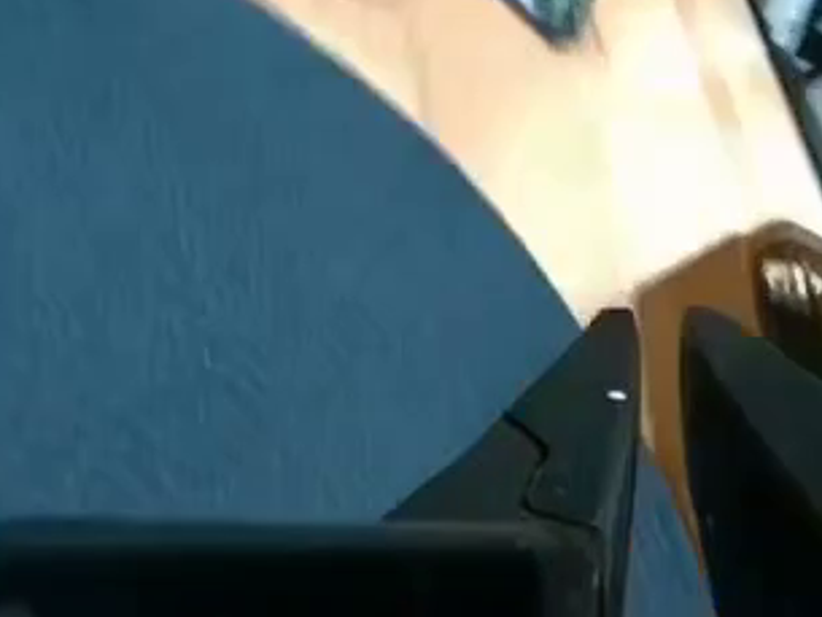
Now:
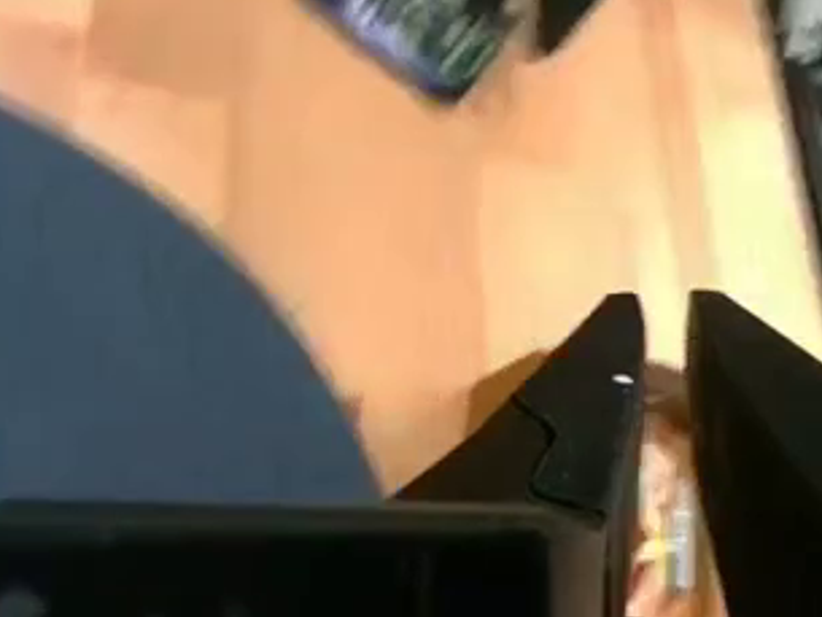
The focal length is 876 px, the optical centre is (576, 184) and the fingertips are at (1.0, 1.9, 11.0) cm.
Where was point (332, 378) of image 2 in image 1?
[537, 259]
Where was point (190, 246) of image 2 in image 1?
[407, 140]
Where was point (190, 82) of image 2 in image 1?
out of view
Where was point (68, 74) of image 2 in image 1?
out of view
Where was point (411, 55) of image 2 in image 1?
out of view
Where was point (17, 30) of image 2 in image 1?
out of view
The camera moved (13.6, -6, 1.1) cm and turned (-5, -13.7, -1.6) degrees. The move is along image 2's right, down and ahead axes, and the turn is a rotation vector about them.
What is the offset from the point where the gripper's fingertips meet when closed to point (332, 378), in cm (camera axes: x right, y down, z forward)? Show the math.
Match in image 1: (537, 259)
Lens distortion: small
With the camera's turn undone = (537, 259) rotated by (5, 13.7, 1.6) degrees = (747, 185)
Parallax in x = 747 − 332 = 415 px
Pixels from centre = 747 − 576 = 171 px
Depth = (focal length × move right − pixels from centre × move ahead) / parallax = (876 × 13.6 − 171 × 1.1) / 415 = (11913.6 − 188.1) / 415 = 11725.5 / 415 = 28.3 cm
Right of the camera = (x − centre x) × depth / focal length = (332 − 576) × 28.3 / 876 = -7.9 cm
Down from the camera = (y − centre y) × depth / focal length = (378 − 184) × 28.3 / 876 = 6.3 cm
Offset = (right, down, depth) − fingertips = (-7.9, 6.3, 28.3) − (1.0, 1.9, 11.0) = (-8.9, 4.4, 17.3) cm
Between the fingers? no
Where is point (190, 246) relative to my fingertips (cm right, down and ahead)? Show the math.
Match in image 1: (407, 140)
Lens distortion: small
With the camera's turn undone = (407, 140) rotated by (5, 13.7, 1.6) degrees = (620, 62)
Parallax in x = 620 − 190 = 430 px
Pixels from centre = 620 − 576 = 44 px
Depth = (focal length × move right − pixels from centre × move ahead) / parallax = (876 × 13.6 − 44 × 1.1) / 430 = (11913.6 − 48.4) / 430 = 11865.2 / 430 = 27.6 cm
Right of the camera = (x − centre x) × depth / focal length = (190 − 576) × 27.6 / 876 = -12.2 cm
Down from the camera = (y − centre y) × depth / focal length = (246 − 184) × 27.6 / 876 = 2.0 cm
Offset = (right, down, depth) − fingertips = (-12.2, 2.0, 27.6) − (1.0, 1.9, 11.0) = (-13.2, 0.1, 16.6) cm
Between the fingers? no
